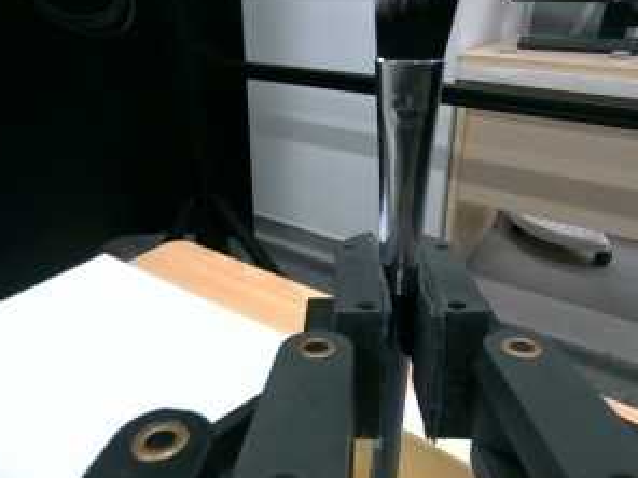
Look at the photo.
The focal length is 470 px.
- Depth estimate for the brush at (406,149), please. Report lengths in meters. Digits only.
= 0.082
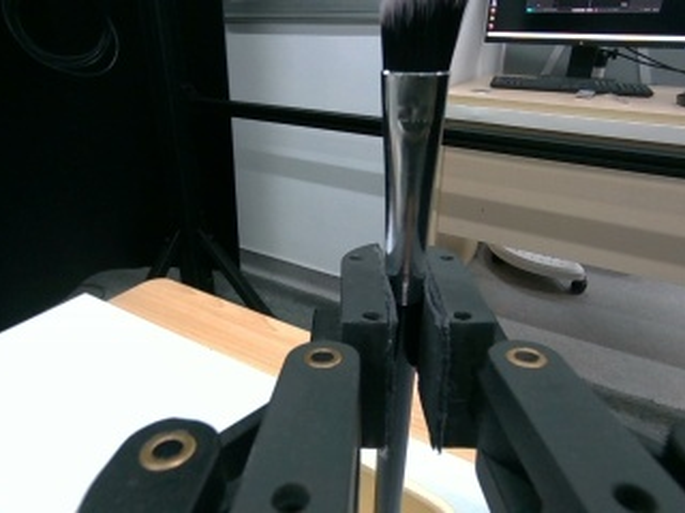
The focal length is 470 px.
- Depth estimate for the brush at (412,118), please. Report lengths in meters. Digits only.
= 0.081
